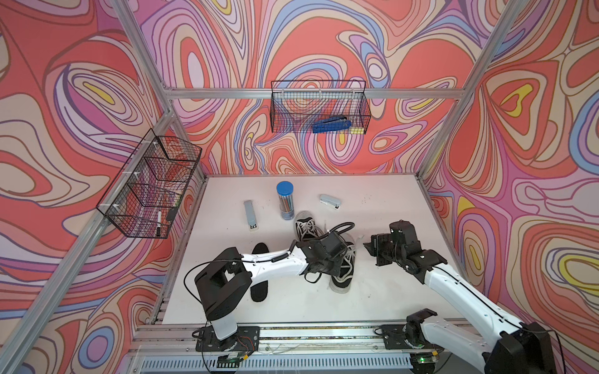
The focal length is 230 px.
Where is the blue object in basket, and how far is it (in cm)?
(342, 122), 88.2 cm
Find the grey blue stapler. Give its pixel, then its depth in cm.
(333, 202), 106.4 cm
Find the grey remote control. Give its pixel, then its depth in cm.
(251, 218), 97.6 cm
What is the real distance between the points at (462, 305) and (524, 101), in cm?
63.9
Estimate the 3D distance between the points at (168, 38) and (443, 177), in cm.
124.7
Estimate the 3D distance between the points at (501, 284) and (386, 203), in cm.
50.8
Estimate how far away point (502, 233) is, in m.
0.76
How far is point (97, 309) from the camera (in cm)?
62.4
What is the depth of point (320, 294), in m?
0.85
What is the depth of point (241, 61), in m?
0.84
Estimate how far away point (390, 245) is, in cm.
71.3
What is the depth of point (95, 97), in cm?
62.1
